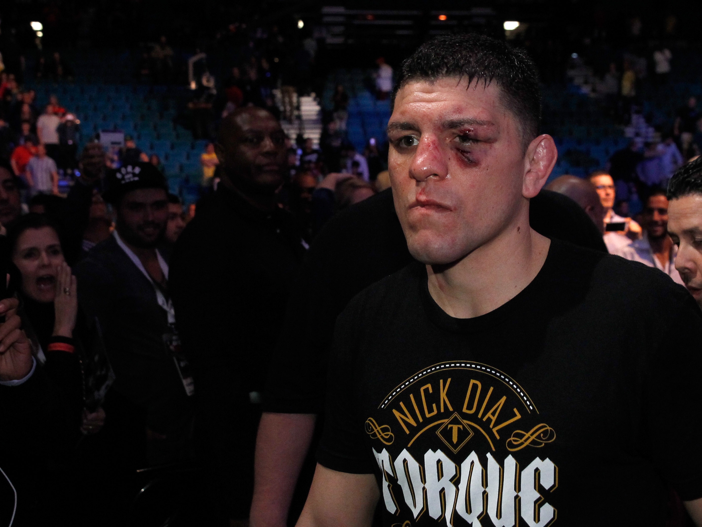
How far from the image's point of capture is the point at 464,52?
1092 millimetres

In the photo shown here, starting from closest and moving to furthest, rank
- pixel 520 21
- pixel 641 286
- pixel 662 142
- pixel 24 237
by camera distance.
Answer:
pixel 641 286
pixel 24 237
pixel 662 142
pixel 520 21

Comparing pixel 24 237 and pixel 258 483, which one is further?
pixel 24 237

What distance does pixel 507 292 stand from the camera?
1111 mm

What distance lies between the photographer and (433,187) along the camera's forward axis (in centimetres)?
108

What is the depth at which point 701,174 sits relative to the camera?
1580 millimetres

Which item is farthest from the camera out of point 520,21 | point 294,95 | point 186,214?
point 520,21

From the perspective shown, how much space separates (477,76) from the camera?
1070 mm

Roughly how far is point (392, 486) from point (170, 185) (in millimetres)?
12875

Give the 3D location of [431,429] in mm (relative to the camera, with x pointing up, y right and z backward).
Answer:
(-262, 127, -1085)

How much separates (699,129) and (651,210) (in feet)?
34.3

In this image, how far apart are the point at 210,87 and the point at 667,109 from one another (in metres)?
10.7

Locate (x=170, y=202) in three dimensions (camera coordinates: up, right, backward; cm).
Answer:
(48, -140, -533)

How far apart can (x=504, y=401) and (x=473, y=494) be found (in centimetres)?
15

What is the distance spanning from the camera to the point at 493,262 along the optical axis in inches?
43.8

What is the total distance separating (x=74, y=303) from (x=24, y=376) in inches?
28.8

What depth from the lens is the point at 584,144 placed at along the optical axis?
1568cm

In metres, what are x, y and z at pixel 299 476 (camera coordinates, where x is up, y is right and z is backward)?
(-0.51, -0.12, -1.64)

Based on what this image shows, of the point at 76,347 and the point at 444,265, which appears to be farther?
the point at 76,347

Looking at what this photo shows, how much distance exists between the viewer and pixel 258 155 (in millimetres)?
2608

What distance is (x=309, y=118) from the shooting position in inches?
627

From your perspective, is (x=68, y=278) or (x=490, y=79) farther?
(x=68, y=278)

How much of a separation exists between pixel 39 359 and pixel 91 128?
13.8 meters
